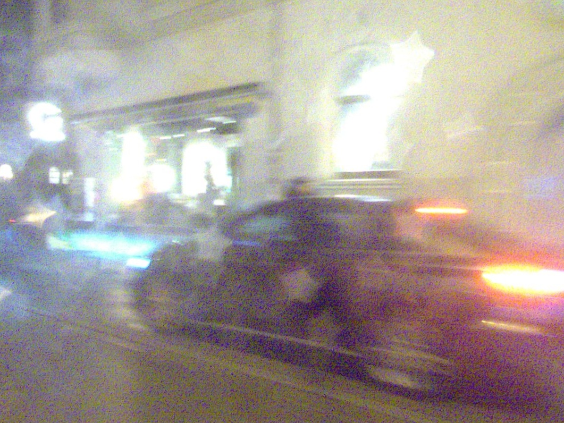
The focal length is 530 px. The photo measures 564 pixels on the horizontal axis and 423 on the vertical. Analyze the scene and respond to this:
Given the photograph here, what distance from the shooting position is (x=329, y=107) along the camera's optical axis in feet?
29.1

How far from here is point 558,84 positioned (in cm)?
684

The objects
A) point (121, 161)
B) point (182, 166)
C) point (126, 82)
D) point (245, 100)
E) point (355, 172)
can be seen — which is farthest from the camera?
point (182, 166)

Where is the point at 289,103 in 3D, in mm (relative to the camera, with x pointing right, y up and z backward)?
(126, 1831, -9197)

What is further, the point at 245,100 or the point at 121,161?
the point at 121,161

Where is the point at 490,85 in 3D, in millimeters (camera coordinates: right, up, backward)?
(2764, 1643, -7299)

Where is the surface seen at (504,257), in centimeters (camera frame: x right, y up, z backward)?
(147, -29, -370)

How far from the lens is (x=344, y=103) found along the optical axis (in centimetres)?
898

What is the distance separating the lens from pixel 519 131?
23.3 feet

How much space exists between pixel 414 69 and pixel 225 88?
3489 mm

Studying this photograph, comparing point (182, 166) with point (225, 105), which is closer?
point (225, 105)

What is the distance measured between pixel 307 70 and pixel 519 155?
360 cm

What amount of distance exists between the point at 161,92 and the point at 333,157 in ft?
14.5

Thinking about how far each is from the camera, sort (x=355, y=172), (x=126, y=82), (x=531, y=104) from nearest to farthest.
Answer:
1. (x=531, y=104)
2. (x=355, y=172)
3. (x=126, y=82)

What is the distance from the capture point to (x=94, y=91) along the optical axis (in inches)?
483

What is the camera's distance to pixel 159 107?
1090 cm

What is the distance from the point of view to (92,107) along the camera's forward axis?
1260 cm

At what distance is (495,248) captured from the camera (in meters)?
3.72

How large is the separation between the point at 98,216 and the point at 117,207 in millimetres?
540

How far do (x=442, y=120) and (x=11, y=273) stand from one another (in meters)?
7.89

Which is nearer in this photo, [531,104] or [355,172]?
[531,104]

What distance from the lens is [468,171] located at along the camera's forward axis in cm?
748

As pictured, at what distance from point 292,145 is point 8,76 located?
127 ft
